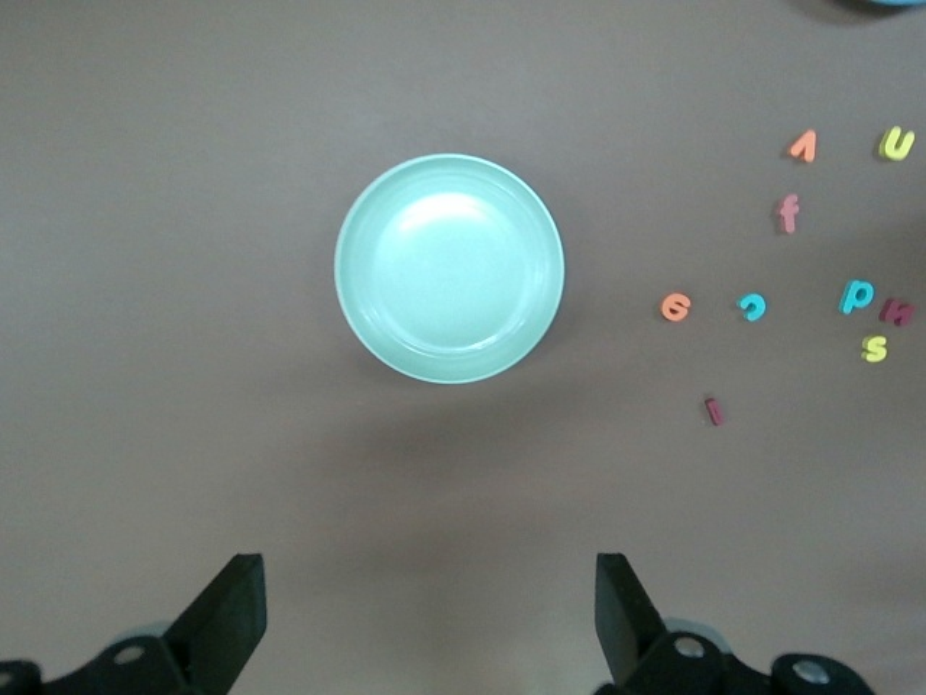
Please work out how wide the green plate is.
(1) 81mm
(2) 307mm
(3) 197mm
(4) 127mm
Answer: 3
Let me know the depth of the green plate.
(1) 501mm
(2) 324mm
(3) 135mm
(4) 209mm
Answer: 1
